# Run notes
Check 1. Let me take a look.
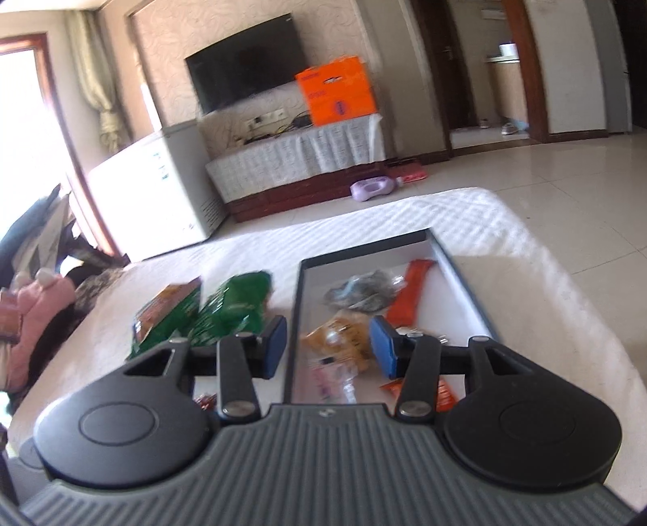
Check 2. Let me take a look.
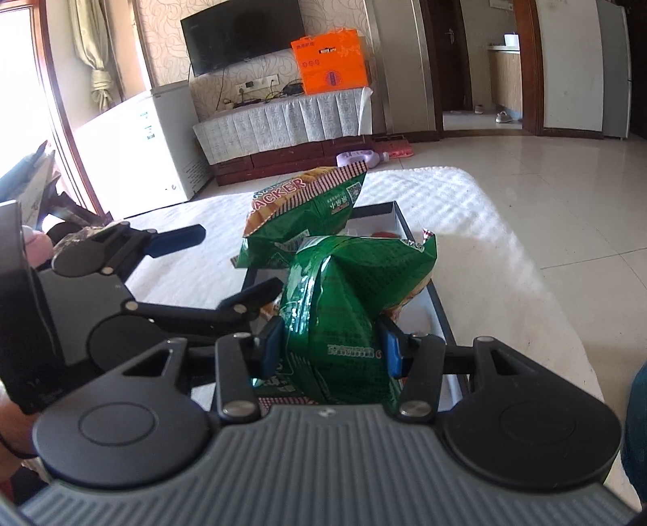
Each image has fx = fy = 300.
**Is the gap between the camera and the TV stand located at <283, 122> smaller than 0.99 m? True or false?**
False

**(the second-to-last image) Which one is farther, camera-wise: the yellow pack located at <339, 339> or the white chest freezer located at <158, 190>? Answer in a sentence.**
Between the white chest freezer located at <158, 190> and the yellow pack located at <339, 339>, the one that lies farther from the camera is the white chest freezer.

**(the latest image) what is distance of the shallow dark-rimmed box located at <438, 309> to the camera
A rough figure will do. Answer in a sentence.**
From the lens, the shallow dark-rimmed box located at <438, 309> is about 0.2 m away.

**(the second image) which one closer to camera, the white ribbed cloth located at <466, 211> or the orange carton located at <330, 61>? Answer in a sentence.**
The white ribbed cloth located at <466, 211> and the orange carton located at <330, 61> differ in depth, and the closer of them is the white ribbed cloth.

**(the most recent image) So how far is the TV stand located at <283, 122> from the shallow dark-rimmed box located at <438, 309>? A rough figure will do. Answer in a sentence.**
The direct distance between the TV stand located at <283, 122> and the shallow dark-rimmed box located at <438, 309> works out to 1.8 m.

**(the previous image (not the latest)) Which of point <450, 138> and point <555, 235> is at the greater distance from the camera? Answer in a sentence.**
Given point <450, 138> and point <555, 235>, the farther one from the lens is point <450, 138>.

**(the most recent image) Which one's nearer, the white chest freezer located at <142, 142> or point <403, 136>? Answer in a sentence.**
Of the white chest freezer located at <142, 142> and point <403, 136>, nearest the camera position is the white chest freezer located at <142, 142>.

